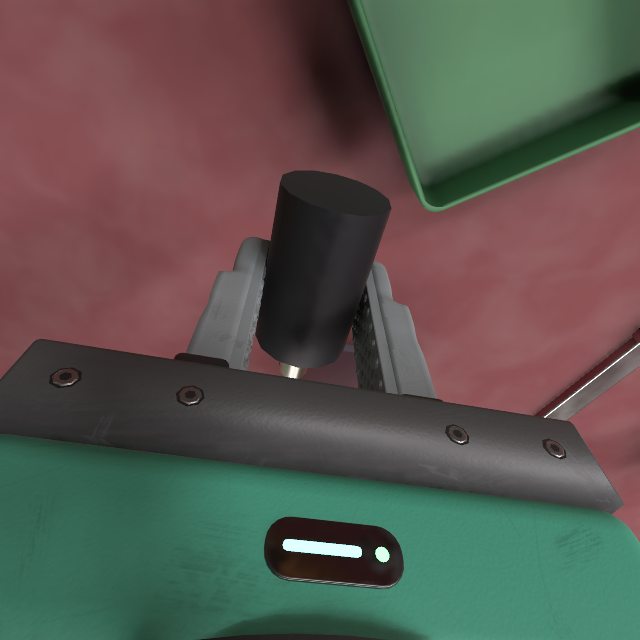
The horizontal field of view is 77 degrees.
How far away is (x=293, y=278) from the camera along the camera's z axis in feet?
0.415

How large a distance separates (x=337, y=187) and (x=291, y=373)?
0.249 ft

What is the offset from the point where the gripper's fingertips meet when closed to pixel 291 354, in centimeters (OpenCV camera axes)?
(-0.7, 3.2, -2.0)

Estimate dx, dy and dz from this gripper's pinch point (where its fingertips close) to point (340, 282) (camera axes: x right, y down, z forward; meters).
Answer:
(0.010, 0.008, -0.037)

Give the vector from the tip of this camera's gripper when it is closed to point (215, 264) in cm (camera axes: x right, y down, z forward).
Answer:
(-6.5, -1.6, 9.8)

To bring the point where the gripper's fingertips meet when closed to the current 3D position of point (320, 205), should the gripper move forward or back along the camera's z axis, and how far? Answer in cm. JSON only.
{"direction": "back", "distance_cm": 5.1}

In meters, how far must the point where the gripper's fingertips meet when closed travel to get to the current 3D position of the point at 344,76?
0.108

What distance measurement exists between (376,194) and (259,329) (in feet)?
0.209

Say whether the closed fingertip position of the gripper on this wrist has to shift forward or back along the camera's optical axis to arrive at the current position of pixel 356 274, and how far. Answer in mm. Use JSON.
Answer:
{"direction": "back", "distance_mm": 35}

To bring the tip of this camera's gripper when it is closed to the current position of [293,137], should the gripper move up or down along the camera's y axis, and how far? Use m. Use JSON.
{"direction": "up", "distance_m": 0.078}

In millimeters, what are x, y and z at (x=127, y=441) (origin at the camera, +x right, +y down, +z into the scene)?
(-30, 19, 62)

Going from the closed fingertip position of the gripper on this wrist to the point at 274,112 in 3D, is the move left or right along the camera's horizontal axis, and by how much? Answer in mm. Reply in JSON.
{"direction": "left", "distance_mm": 20}

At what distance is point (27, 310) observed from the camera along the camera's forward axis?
0.283 meters

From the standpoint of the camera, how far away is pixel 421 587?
0.053 m

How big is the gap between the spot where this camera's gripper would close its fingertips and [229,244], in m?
0.108

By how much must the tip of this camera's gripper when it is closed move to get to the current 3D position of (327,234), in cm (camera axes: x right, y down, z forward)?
(0.6, -0.5, -4.8)

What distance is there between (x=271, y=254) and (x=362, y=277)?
0.101 feet

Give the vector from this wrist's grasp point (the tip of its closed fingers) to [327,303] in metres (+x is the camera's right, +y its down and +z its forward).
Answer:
(0.006, 0.015, -0.033)

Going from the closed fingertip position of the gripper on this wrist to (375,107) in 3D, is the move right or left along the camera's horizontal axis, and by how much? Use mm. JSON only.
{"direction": "right", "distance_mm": 32}

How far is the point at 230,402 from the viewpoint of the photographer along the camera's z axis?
0.235ft
